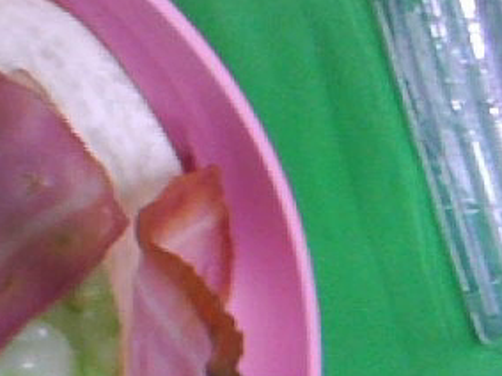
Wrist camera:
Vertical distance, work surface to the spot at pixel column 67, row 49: 1.0 in
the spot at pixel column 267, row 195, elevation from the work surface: 1.2 in
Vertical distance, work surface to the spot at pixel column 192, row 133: 0.8 in
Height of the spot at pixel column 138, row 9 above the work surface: 1.1 in
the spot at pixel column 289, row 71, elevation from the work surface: 0.0 in
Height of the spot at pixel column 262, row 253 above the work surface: 0.9 in
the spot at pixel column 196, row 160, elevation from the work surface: 0.8 in
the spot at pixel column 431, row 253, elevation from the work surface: 0.0 in
